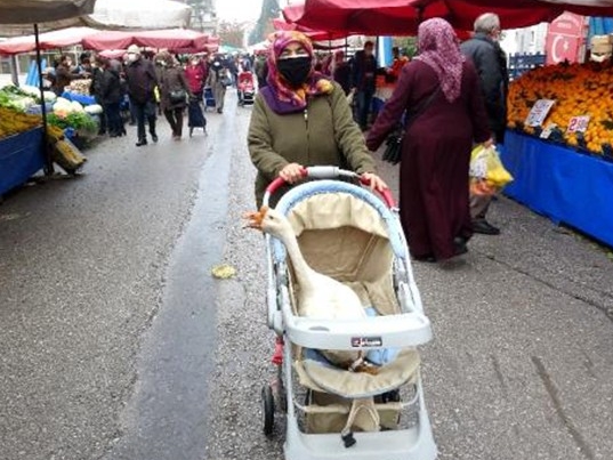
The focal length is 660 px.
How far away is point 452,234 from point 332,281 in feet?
10.4

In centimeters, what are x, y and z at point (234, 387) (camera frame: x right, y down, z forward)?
(-42, 93, 386)

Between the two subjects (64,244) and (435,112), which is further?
(64,244)

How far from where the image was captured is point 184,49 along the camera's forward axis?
20.6 m

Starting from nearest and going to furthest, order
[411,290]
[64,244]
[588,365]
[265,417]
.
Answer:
1. [411,290]
2. [265,417]
3. [588,365]
4. [64,244]

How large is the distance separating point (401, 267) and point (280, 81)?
1356 millimetres

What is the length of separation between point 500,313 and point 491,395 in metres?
1.21

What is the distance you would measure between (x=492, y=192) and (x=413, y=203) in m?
1.14

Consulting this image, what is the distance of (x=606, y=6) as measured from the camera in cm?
787

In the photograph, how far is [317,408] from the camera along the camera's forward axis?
254cm

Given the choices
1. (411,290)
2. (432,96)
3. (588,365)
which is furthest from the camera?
(432,96)

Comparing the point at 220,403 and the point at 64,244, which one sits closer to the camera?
the point at 220,403

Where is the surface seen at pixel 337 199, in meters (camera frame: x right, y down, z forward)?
(0.15, -0.15, 3.13)

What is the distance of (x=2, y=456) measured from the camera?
322 cm

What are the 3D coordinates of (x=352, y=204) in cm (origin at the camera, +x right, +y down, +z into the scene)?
(22, -12, 313)

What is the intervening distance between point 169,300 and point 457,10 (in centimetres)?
697

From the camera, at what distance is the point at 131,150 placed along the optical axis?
44.9 feet

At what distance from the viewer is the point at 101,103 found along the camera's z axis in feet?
52.9

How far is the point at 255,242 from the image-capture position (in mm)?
6797

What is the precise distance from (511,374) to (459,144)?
2.32 meters

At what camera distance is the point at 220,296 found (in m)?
5.36

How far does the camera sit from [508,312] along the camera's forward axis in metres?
4.85

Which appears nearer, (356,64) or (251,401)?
(251,401)
